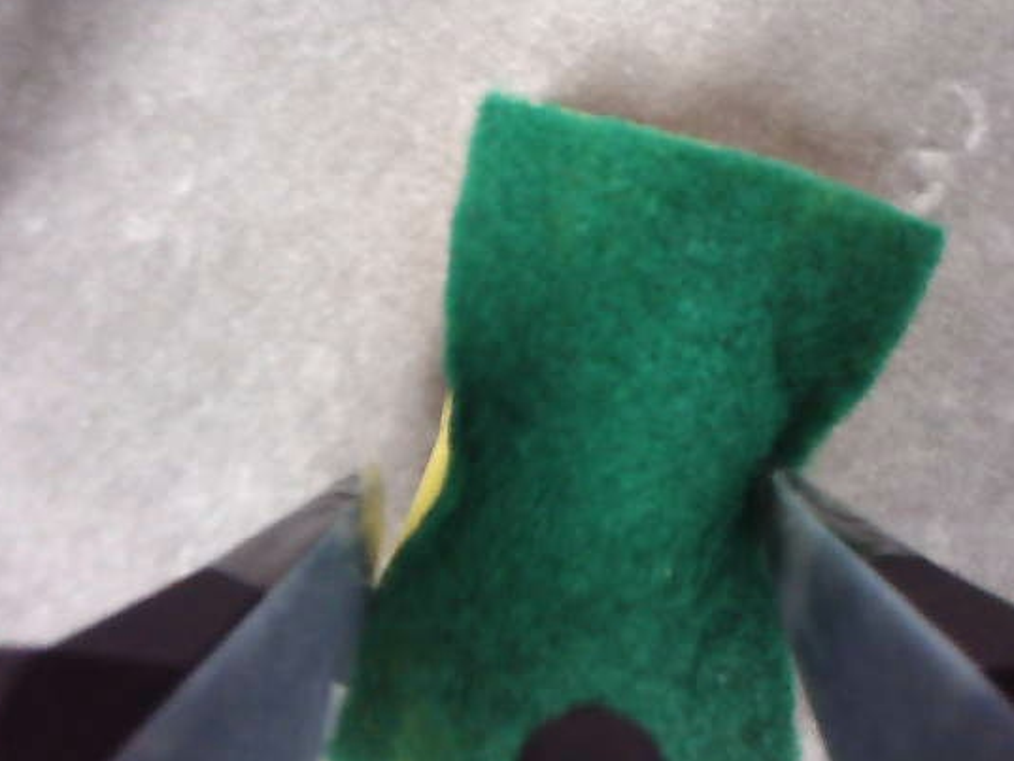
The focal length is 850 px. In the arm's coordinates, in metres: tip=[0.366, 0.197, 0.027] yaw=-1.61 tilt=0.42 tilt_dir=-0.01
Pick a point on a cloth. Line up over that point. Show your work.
Cloth: pixel (656, 442)
Going straight down, the gripper lands at: (575, 488)
Gap right in the image ≈ 0.011 m
Gap up in the image ≈ 0.008 m
Image right, in the arm's axes = (cos(yaw), sin(yaw)) = (cos(-1.61), sin(-1.61)) = (-0.039, -0.999)
Image up, in the arm's axes = (-sin(yaw), cos(yaw)) = (0.999, -0.039)
Move = gap right * image right + gap up * image up = 0.011 * (-0.039, -0.999) + 0.008 * (0.999, -0.039) = (0.008, -0.011) m
New position = tip + move = (0.366, 0.197) + (0.008, -0.011) = (0.374, 0.186) m
Length of the move = sqrt(0.008^2 + (-0.011)^2) = 0.014 m
Lined up before moving (within 0.02 m)? 0.014 < 0.02, so yes
